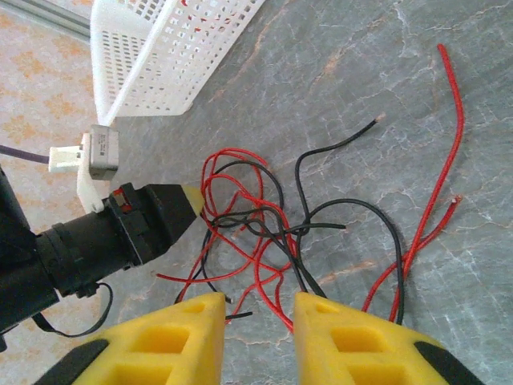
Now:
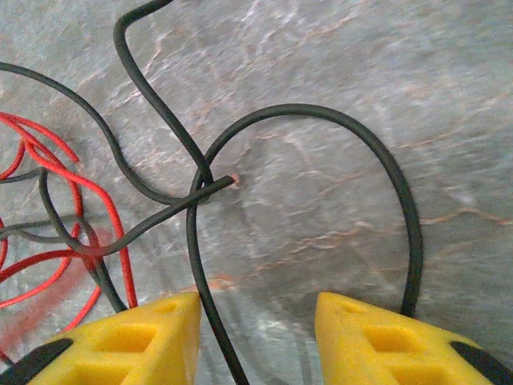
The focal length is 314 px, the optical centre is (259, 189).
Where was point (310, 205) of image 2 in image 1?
[415, 222]
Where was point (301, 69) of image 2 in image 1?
[409, 162]
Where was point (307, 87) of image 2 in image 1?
[412, 169]
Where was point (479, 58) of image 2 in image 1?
[489, 160]
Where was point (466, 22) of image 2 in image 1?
[482, 146]
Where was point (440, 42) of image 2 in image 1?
[472, 153]
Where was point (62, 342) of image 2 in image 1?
on the gripper
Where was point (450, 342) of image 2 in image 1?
on the gripper
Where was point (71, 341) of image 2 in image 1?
on the gripper
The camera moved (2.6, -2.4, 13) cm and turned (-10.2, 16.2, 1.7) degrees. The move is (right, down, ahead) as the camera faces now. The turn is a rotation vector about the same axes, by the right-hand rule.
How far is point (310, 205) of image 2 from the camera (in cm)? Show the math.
In image 1: (415, 222)
Lens distortion: small
Corrected for the turn = (415, 222) rotated by (10.2, -16.2, -1.7) degrees = (315, 162)
Disparity in y = 162 - 205 = -43 px
Pixels from centre = 162 - 189 = -27 px
Depth = (focal length * move down - pixels from centre * move ahead) / disparity = (314 * (-2.4) - (-27) * 13) / (-43) = (-753.6 - (-351)) / (-43) = -402.6 / (-43) = 9.4 cm
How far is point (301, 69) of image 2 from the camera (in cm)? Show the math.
In image 1: (409, 162)
Lens distortion: small
Corrected for the turn = (409, 162) rotated by (10.2, -16.2, -1.7) degrees = (312, 106)
Disparity in y = 106 - 69 = 37 px
Pixels from centre = 106 - 189 = -83 px
Depth = (focal length * move down - pixels from centre * move ahead) / disparity = (314 * (-2.4) - (-83) * 13) / 37 = (-753.6 - (-1079)) / 37 = 325.4 / 37 = 8.8 cm
